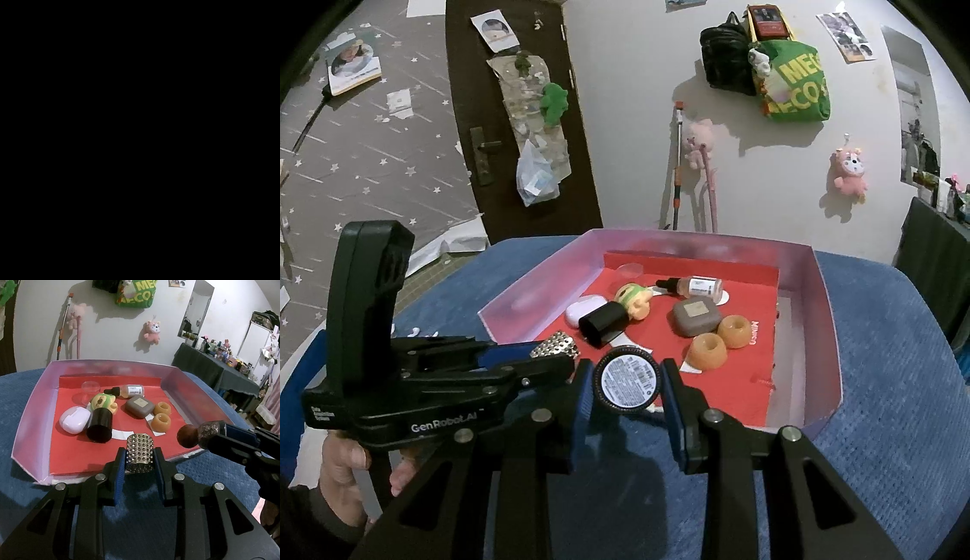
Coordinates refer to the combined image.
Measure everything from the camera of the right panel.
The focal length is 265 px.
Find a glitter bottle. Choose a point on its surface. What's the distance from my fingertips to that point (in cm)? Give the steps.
Where the fingertips would meet: at (628, 371), depth ≈ 12.9 cm
Glitter bottle: at (628, 381), depth ≈ 10.6 cm
Ahead = object depth − fingertip depth = 10.6 − 12.9 = -2.3 cm
Right of the fingertips ≈ 0.0 cm
Down from the fingertips ≈ -0.2 cm
Total distance = √(ahead² + right² + down²) = √((-2.3)² + 0.0² + (-0.2)²) = 2.3 cm
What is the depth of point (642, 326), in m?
0.296
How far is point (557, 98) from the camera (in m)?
0.977
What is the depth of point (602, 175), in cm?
149.5
